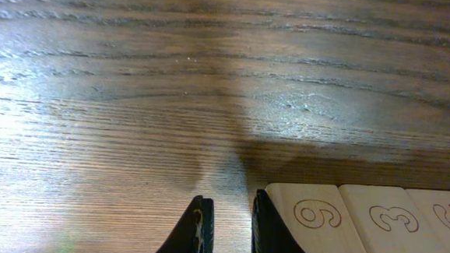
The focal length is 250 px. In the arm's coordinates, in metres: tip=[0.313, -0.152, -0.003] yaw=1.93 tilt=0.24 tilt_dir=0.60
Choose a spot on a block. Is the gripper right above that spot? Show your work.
Block: pixel (397, 234)
Going straight down, the gripper lands at: (220, 191)
Offset right in the image ≈ 0.061 m
Offset up in the image ≈ 0.001 m
Image right, in the arm's axes = (cos(yaw), sin(yaw)) = (cos(1.93), sin(1.93)) = (-0.352, 0.936)
Image up, in the arm's axes = (-sin(yaw), cos(yaw)) = (-0.936, -0.352)
Move = offset right × image right + offset up × image up = 0.061 × (-0.352, 0.936) + 0.001 × (-0.936, -0.352) = (-0.022, 0.057) m
Goal = tip + move = (0.313, -0.152) + (-0.022, 0.057) = (0.291, -0.095) m
Length of the move = √((-0.022)² + 0.057²) = 0.061 m
Lined up (within 0.02 m)? 0.061 ≥ 0.02, so no
